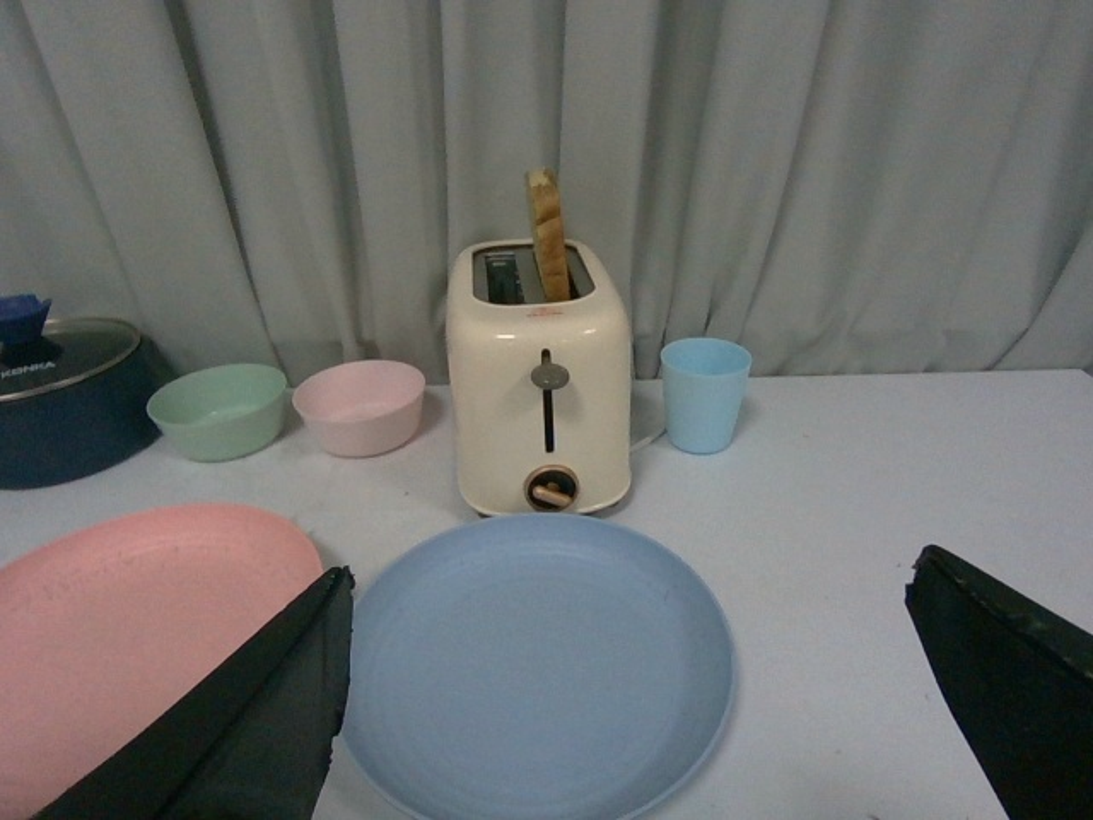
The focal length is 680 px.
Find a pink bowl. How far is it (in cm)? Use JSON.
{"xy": [373, 426], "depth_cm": 58.1}
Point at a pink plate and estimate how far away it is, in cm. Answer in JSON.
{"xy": [120, 614], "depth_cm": 44.4}
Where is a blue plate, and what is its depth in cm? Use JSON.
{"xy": [543, 670], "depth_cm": 39.7}
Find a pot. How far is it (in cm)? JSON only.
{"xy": [77, 385], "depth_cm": 55.6}
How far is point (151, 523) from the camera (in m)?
0.491
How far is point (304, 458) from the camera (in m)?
0.605
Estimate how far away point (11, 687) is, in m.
0.397
